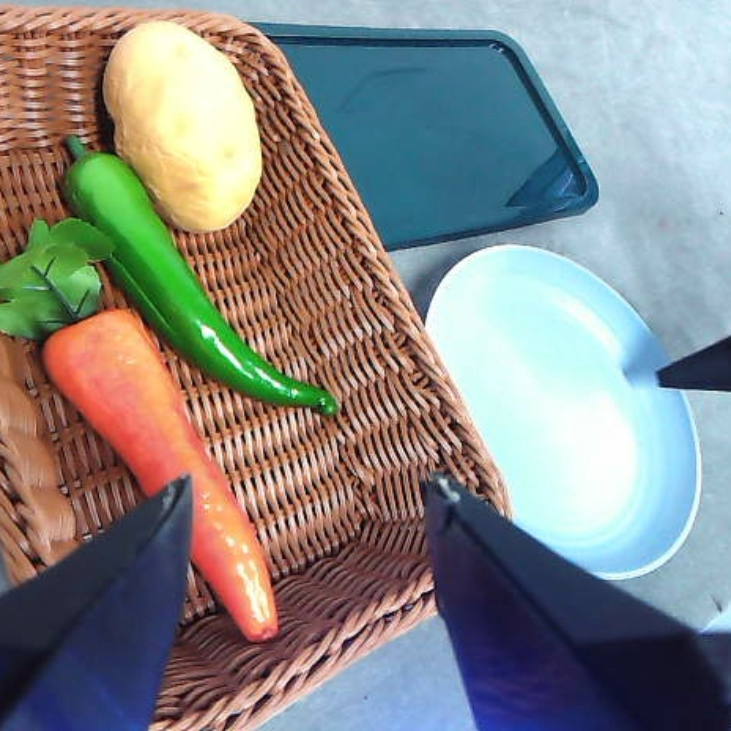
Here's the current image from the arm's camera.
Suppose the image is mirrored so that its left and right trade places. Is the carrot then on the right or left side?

Right

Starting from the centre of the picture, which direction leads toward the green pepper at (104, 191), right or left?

Left

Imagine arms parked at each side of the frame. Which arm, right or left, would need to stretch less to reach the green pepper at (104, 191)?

Left

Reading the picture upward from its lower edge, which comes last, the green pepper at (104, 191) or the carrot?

The green pepper

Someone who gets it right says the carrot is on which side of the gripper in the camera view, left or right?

Left

